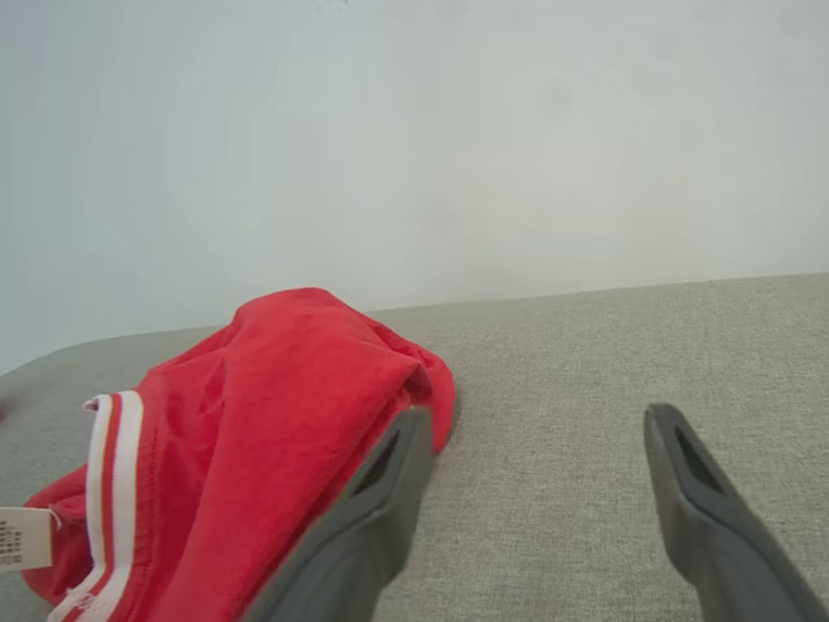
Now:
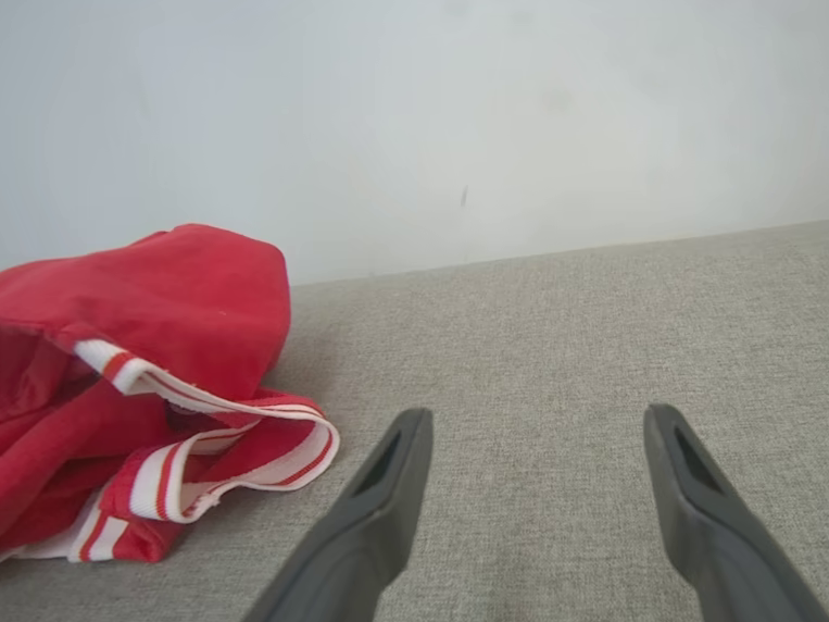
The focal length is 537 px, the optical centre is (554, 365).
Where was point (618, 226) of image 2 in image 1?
[720, 264]
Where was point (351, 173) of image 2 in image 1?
[480, 209]
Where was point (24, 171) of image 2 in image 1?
[198, 196]
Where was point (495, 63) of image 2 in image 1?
[620, 116]
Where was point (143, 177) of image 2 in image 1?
[300, 207]
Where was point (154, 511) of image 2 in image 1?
hidden
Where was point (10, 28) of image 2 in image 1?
[206, 76]
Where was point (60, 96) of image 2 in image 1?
[240, 134]
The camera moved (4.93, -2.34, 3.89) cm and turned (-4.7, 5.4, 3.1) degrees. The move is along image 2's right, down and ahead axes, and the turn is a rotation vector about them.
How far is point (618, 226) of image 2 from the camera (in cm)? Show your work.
Match in image 1: (720, 264)
Lens distortion: small
Corrected for the turn = (720, 264) rotated by (4.7, -5.4, -3.1) degrees = (662, 213)
Parallax in x = 662 - 618 = 44 px
Pixels from centre = 662 - 554 = 108 px
Depth = (focal length × move right - pixels from centre × move ahead) / parallax = (537 × 4.93 - 108 × 3.89) / 44 = (2647.41 - 420.12) / 44 = 2227.29 / 44 = 50.6 cm
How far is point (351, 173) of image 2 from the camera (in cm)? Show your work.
Match in image 1: (480, 209)
Lens distortion: small
Corrected for the turn = (480, 209) rotated by (4.7, -5.4, -3.1) degrees = (415, 162)
Parallax in x = 415 - 351 = 64 px
Pixels from centre = 415 - 554 = -139 px
Depth = (focal length × move right - pixels from centre × move ahead) / parallax = (537 × 4.93 - (-139) × 3.89) / 64 = (2647.41 - (-540.71)) / 64 = 3188.12 / 64 = 49.8 cm
